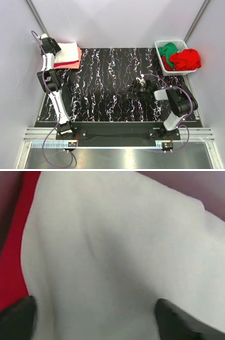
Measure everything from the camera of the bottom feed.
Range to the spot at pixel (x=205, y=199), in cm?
24.2 cm, roughly.
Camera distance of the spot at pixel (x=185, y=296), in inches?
The camera is 6.2 in from the spot at pixel (x=185, y=296).
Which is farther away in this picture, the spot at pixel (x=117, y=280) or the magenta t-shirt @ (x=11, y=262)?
The magenta t-shirt @ (x=11, y=262), it's more distant.
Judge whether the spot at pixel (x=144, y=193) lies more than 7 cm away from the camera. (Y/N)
Y.
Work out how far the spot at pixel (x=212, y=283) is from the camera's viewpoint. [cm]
Approximately 16.6 cm.
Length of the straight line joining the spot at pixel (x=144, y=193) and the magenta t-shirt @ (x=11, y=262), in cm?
About 10.0 cm.
